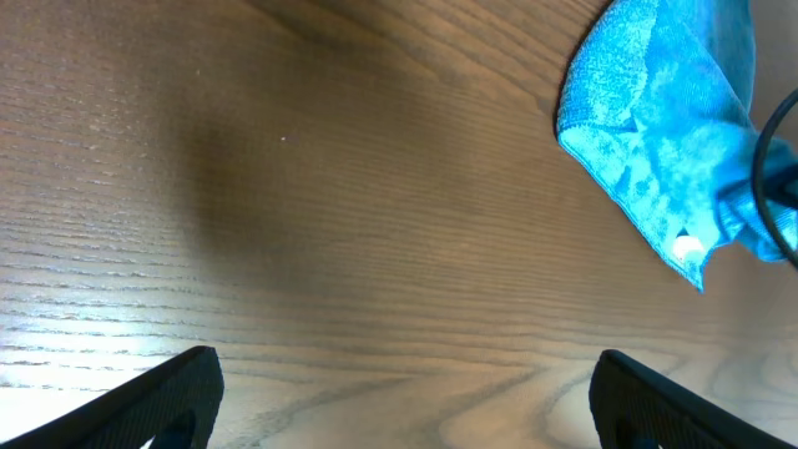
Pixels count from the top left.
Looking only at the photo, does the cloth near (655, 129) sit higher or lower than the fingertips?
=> Higher.
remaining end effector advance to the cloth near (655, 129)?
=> 0.26 meters.
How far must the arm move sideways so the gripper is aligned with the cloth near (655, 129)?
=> 0.21 meters right.
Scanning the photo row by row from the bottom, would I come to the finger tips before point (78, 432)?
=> No.
